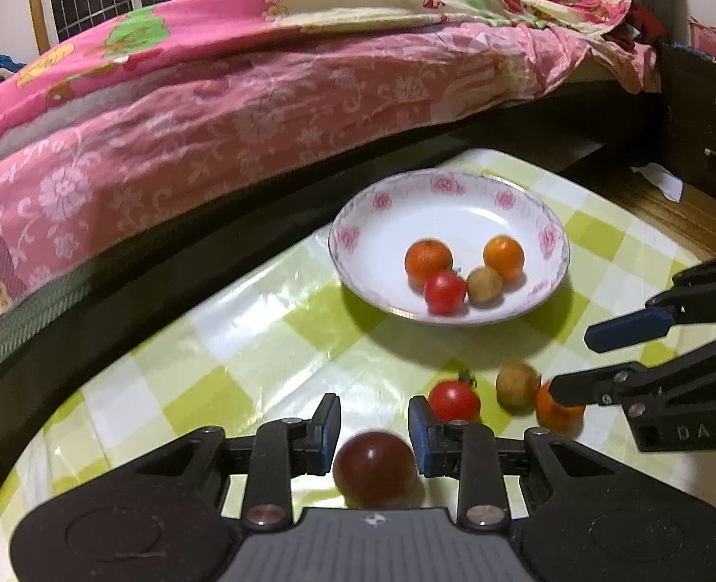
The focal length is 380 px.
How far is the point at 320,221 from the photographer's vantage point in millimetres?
344

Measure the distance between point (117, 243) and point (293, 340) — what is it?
6.42 inches

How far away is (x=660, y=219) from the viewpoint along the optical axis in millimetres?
788

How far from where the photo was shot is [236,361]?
0.830ft

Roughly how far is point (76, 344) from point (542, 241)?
39.2cm

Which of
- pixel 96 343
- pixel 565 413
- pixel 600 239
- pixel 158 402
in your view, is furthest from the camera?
pixel 600 239

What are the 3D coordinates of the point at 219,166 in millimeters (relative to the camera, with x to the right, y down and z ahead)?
(-111, -100, 272)

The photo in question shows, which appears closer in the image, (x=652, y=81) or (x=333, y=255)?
(x=333, y=255)

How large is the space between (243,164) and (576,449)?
0.296m

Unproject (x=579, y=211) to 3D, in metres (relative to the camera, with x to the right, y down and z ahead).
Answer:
(0.225, -0.086, 0.329)

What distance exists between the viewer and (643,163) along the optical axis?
3.340ft

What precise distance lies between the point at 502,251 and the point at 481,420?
4.74 inches

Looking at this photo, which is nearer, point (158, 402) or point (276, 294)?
point (158, 402)

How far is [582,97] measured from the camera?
57.3 cm

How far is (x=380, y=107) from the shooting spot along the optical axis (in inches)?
13.23

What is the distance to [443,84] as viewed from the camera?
362 millimetres

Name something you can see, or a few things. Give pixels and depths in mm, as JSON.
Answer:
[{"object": "pink floral quilt", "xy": [251, 99], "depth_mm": 267}, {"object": "brown fruit", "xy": [517, 386], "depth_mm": 196}, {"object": "red tomato", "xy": [453, 400], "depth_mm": 189}, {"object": "orange", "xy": [559, 410], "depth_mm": 178}, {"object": "dark red fruit", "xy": [374, 468], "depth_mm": 158}]

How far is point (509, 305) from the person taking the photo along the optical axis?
24.6cm
